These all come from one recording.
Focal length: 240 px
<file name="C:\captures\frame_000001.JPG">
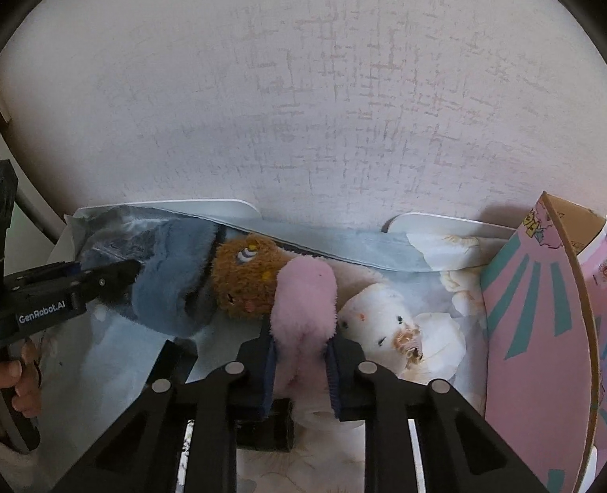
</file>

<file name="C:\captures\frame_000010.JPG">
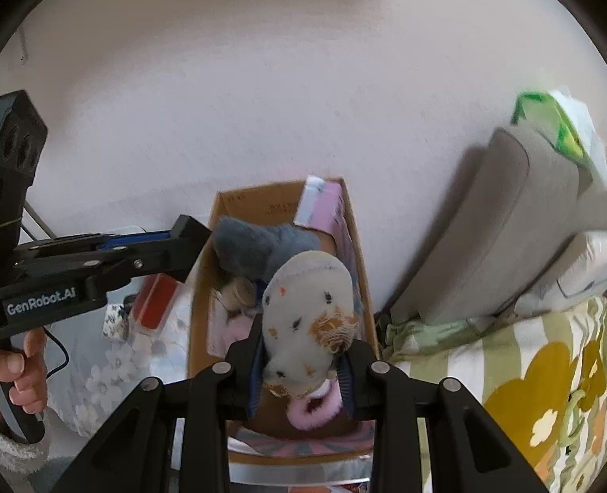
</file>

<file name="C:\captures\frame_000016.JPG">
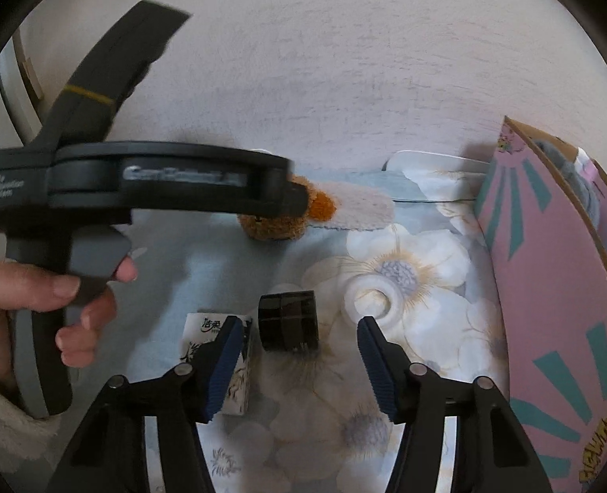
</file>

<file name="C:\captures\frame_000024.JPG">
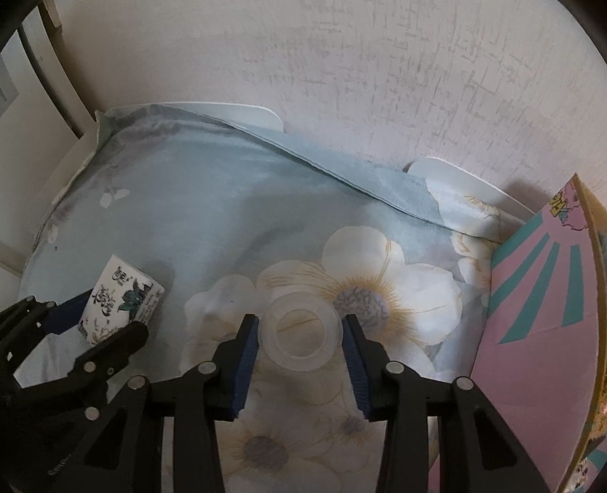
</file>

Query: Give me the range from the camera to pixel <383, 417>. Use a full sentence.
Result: The camera sees pixel <383, 417> at a depth of 6.3 cm.
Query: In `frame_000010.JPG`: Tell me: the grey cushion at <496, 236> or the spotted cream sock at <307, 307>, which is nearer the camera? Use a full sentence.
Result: Of the grey cushion at <496, 236> and the spotted cream sock at <307, 307>, the one in front from the camera's view is the spotted cream sock.
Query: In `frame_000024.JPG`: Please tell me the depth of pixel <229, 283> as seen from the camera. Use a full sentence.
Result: The z-distance from the camera to pixel <229, 283> is 14.7 cm.
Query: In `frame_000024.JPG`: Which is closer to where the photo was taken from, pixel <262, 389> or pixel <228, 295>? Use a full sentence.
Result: For pixel <262, 389> versus pixel <228, 295>, closer to the camera is pixel <262, 389>.
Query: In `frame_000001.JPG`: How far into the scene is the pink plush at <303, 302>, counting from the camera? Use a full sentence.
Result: The pink plush at <303, 302> sits 10.2 cm from the camera.
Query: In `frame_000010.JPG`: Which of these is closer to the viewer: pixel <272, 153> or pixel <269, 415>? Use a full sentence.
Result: The nearer to the camera, of pixel <272, 153> and pixel <269, 415>, is pixel <269, 415>.
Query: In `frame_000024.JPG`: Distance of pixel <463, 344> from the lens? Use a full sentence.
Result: The distance between the lens and pixel <463, 344> is 12.4 cm.
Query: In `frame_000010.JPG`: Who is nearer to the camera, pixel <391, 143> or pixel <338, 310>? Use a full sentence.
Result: From the camera's viewpoint, the closer of pixel <391, 143> and pixel <338, 310> is pixel <338, 310>.
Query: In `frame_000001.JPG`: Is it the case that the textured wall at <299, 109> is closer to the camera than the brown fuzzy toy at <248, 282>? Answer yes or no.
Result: Yes.
